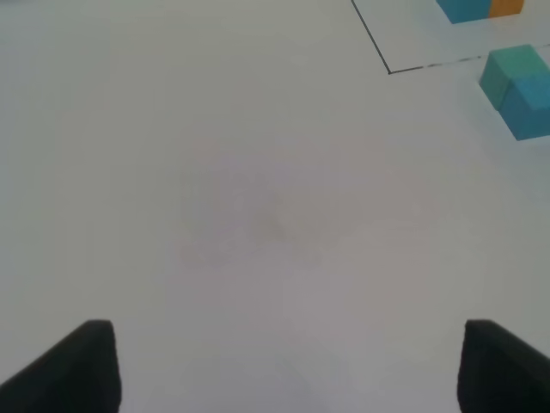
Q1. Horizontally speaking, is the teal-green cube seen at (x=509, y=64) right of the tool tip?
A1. Yes

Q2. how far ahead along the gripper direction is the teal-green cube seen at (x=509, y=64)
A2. It's 38.9 cm.

